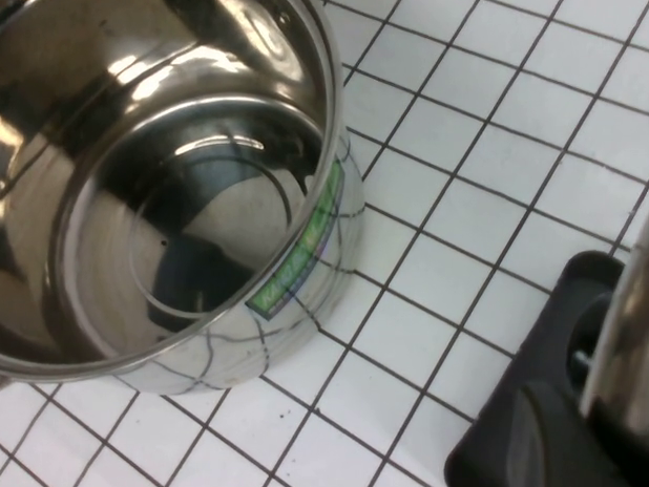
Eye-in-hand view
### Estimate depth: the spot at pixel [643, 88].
Along the camera's viewing axis, the spot at pixel [643, 88] is 373 mm out.

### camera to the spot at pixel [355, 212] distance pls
The distance from the camera to the spot at pixel [355, 212] is 347 mm.

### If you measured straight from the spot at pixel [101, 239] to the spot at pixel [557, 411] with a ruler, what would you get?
The real-world distance between the spot at pixel [101, 239] and the spot at pixel [557, 411] is approximately 361 mm.

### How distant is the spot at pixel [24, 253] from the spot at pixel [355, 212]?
The distance of the spot at pixel [355, 212] from the spot at pixel [24, 253] is about 196 mm.

